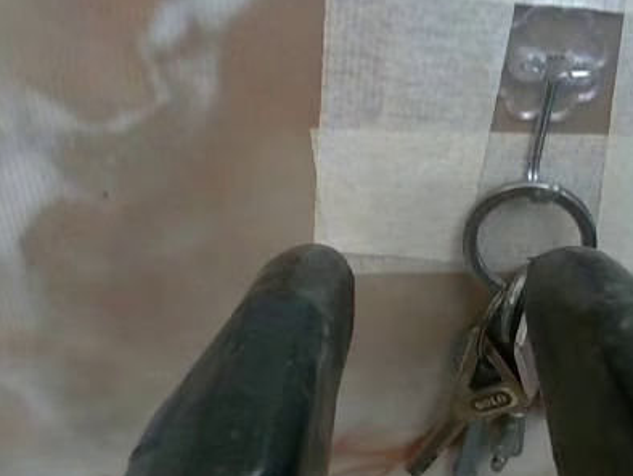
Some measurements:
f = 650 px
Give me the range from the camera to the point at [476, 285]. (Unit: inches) 5.7 in
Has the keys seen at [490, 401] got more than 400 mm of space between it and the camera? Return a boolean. false
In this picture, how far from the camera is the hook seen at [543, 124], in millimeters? 125 mm
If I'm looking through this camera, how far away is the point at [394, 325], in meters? 0.150 m
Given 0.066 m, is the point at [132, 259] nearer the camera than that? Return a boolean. false
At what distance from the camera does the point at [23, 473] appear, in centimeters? 17.5 cm
